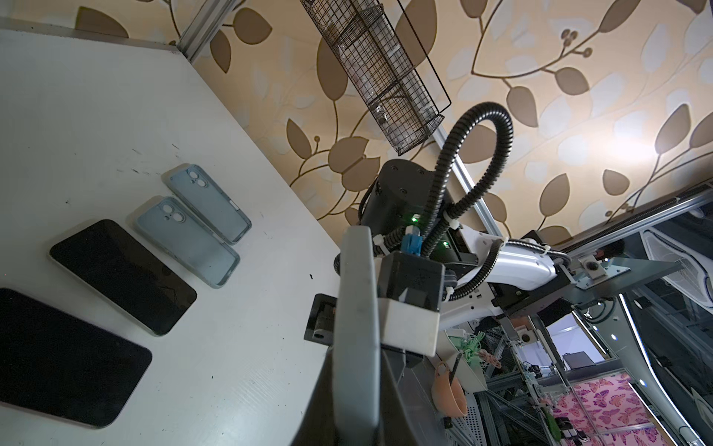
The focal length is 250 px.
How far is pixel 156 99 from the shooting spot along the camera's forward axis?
47.4 centimetres

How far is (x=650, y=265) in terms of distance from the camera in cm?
60.5

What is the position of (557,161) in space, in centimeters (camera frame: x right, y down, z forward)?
(51.9, -14.7, 63.7)

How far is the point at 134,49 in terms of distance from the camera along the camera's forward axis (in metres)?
0.49

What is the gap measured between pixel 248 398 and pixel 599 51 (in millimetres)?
915

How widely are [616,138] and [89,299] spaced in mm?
1014

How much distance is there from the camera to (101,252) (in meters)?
0.29

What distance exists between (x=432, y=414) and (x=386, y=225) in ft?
2.56

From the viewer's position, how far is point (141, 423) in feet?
0.86

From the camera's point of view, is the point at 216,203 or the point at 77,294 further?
the point at 216,203

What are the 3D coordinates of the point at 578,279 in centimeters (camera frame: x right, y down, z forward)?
(64.0, 15.1, 71.2)

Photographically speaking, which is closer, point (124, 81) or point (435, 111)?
point (124, 81)

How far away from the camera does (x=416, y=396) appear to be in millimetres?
722

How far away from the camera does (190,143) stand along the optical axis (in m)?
0.49

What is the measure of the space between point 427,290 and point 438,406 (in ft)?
2.77

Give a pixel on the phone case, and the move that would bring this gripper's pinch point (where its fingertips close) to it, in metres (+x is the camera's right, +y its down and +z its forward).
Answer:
(355, 309), offset (0.001, -0.028, -0.023)

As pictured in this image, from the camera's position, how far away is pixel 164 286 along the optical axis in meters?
0.33

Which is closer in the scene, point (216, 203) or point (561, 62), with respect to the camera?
point (216, 203)
